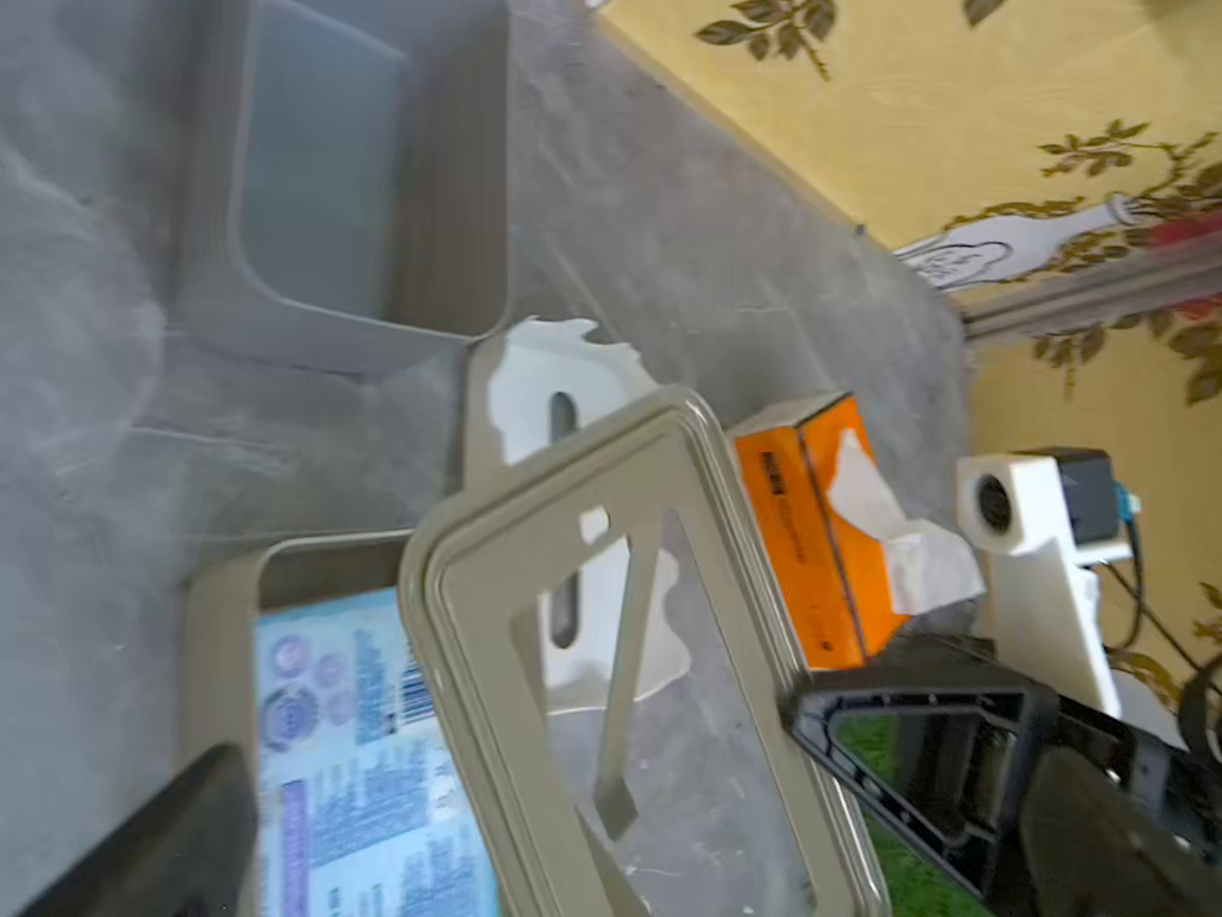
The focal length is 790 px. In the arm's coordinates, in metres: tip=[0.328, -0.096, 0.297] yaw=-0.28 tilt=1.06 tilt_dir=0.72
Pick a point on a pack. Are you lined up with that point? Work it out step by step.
Pack: at (360, 801)
Going straight down, the gripper lands at: (90, 705)
Gap right in the picture ≈ 0.082 m
Gap up in the picture ≈ -0.033 m
Picture right, in the arm's axes = (cos(yaw), sin(yaw)) = (cos(-0.28), sin(-0.28)) = (0.961, -0.276)
Picture up, in the arm's axes = (-sin(yaw), cos(yaw)) = (0.276, 0.961)
Move = gap right × picture right + gap up × picture up = 0.082 × (0.961, -0.276) + (-0.033) × (0.276, 0.961) = (0.070, -0.054) m
New position = tip + move = (0.328, -0.096) + (0.070, -0.054) = (0.398, -0.150) m
Length of the move = √(0.070² + (-0.054)²) = 0.088 m
Lined up (within 0.02 m)? 0.088 ≥ 0.02, so no
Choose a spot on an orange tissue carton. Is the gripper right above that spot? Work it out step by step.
Orange tissue carton: at (806, 543)
Going straight down, the gripper lands at: (90, 705)
Gap right in the picture ≈ 0.364 m
Gap up in the picture ≈ 0.080 m
Picture right, in the arm's axes = (cos(yaw), sin(yaw)) = (cos(-0.28), sin(-0.28)) = (0.961, -0.276)
Picture up, in the arm's axes = (-sin(yaw), cos(yaw)) = (0.276, 0.961)
Move = gap right × picture right + gap up × picture up = 0.364 × (0.961, -0.276) + 0.080 × (0.276, 0.961) = (0.372, -0.024) m
New position = tip + move = (0.328, -0.096) + (0.372, -0.024) = (0.700, -0.120) m
Length of the move = √(0.372² + (-0.024)²) = 0.373 m
Lined up (within 0.02 m)? 0.373 ≥ 0.02, so no
